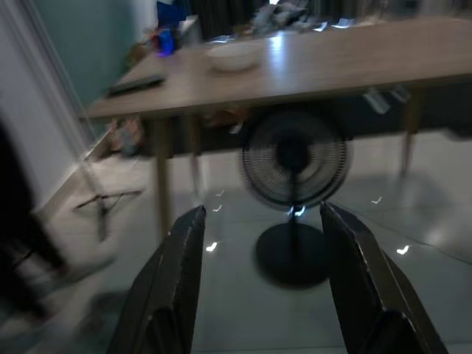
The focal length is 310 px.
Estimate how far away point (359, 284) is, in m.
0.076
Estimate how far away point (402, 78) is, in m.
0.607
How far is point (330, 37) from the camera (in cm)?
96.0
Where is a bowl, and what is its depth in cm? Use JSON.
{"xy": [233, 57], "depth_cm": 80.7}
